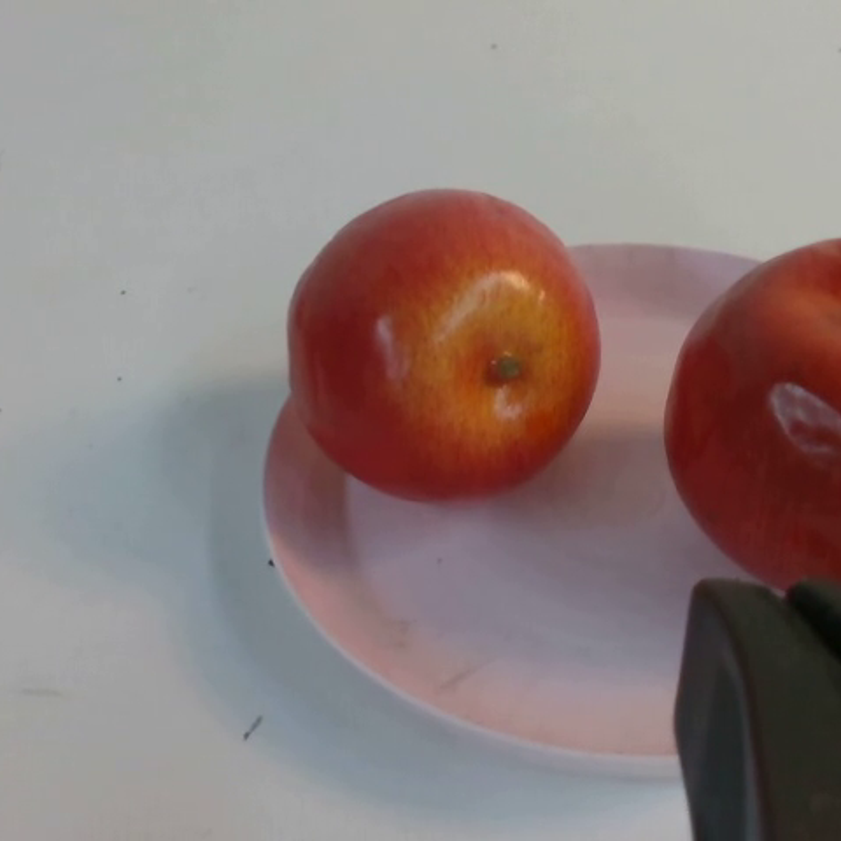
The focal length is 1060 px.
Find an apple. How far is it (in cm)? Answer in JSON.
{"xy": [444, 323], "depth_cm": 22.3}
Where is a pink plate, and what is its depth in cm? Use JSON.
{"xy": [521, 614], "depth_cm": 26.6}
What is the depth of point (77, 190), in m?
0.460
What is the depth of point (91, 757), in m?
0.255
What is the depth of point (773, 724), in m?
0.082
